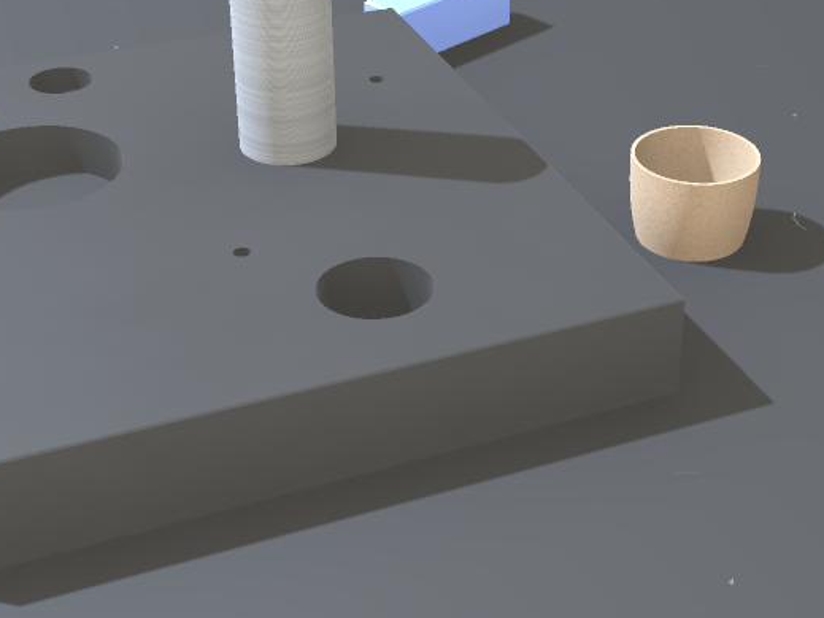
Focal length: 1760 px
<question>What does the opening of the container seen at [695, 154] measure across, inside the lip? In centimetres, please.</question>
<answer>about 3 centimeters</answer>
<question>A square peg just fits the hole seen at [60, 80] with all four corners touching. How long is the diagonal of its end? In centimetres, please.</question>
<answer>about 2 centimeters</answer>
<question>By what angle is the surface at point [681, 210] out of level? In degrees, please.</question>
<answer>about 87 degrees</answer>
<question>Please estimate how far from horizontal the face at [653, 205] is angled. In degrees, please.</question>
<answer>about 87 degrees</answer>
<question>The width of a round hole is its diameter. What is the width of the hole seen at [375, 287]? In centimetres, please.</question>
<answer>about 3 centimeters</answer>
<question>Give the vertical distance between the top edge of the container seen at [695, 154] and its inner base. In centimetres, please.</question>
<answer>about 2 centimeters</answer>
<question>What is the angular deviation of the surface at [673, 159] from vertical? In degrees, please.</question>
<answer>about 4 degrees</answer>
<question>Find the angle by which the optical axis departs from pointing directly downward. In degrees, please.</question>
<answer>about 58 degrees</answer>
